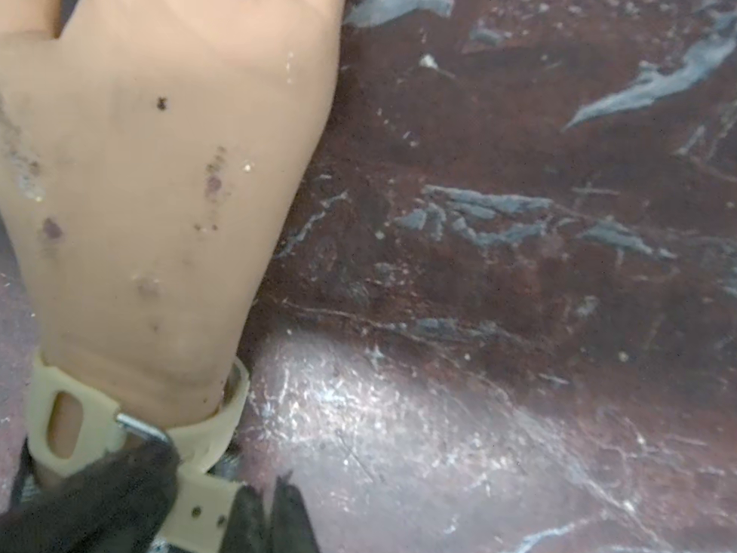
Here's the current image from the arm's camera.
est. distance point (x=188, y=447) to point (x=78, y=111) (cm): 8
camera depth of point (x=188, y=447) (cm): 12
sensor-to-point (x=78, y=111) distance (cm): 10
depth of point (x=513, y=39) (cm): 13
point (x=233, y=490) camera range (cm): 11
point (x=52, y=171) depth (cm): 10
